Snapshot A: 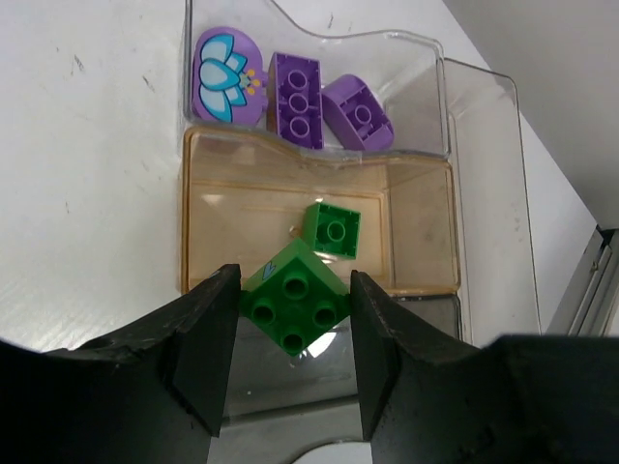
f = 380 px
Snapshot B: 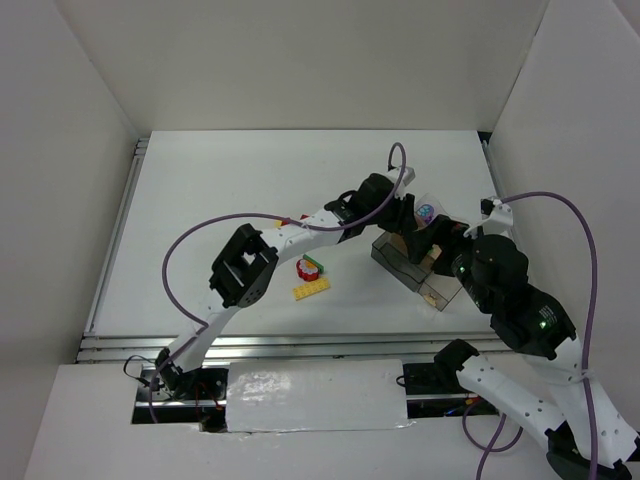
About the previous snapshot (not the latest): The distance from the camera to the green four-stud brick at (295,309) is 5 inches.
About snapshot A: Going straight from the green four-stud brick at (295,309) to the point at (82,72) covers 7 inches.
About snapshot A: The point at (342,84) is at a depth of 10 inches.
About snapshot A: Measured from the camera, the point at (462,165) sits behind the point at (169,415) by 10 inches.
